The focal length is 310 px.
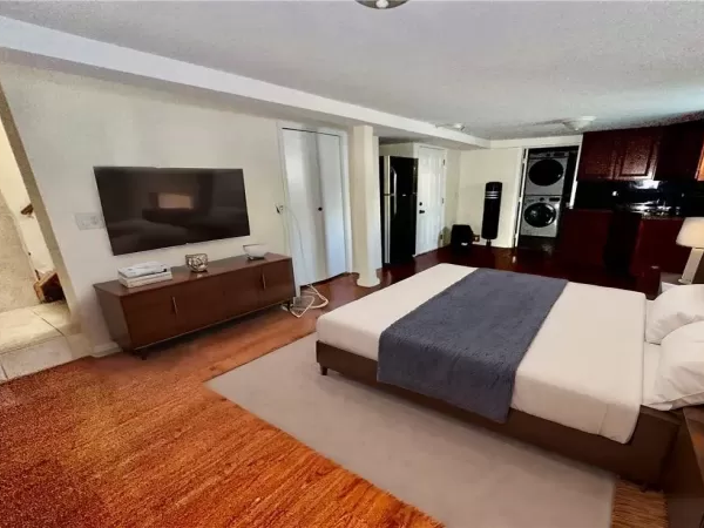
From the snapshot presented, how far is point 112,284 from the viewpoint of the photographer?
9.12 feet

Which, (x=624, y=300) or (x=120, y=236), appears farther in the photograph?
(x=120, y=236)

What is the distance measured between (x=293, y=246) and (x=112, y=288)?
190cm

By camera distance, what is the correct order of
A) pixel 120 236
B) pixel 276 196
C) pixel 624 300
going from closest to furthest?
pixel 624 300
pixel 120 236
pixel 276 196

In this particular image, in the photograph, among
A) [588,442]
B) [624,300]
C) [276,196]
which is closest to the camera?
[588,442]

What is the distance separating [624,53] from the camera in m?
1.75

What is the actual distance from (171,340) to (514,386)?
114 inches

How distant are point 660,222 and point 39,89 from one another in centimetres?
624

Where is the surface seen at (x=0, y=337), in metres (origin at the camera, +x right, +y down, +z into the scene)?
(-3.21, 0.68, 3.21)

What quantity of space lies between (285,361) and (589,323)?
2.23 meters

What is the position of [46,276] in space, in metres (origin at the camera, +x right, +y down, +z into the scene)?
(-3.41, 0.14, 3.87)

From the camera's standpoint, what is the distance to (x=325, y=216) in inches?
174

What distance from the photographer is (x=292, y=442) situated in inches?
70.8

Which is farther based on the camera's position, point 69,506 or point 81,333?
point 81,333

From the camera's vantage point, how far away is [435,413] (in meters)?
1.95

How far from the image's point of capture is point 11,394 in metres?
2.37

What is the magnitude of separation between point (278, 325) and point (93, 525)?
1.92m

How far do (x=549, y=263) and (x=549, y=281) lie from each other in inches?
107

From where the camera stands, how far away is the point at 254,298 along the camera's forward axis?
326 cm

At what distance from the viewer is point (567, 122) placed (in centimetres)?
372

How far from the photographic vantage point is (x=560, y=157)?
5444 millimetres

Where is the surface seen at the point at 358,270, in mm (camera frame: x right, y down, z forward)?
(122, 89, 4380)

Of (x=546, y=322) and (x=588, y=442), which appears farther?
(x=546, y=322)
